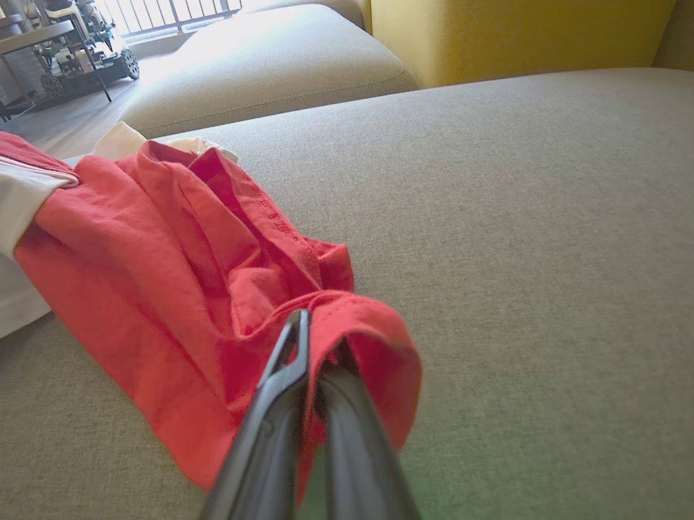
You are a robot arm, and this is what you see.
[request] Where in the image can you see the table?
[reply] (9, 40)
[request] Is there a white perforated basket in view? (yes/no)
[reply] No
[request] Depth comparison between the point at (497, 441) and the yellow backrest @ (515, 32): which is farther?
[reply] Looking at the point at (497, 441) and the yellow backrest @ (515, 32), the one further back is the yellow backrest @ (515, 32).
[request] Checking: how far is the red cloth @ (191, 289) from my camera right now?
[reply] The camera is separated from the red cloth @ (191, 289) by 0.136 metres.
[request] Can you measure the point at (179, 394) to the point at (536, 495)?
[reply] The point at (536, 495) lies at a distance from the point at (179, 394) of about 0.124 metres.
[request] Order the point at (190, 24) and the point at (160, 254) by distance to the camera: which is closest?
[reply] Comparing how far the point at (190, 24) and the point at (160, 254) are from the camera, the nearer is the point at (160, 254).
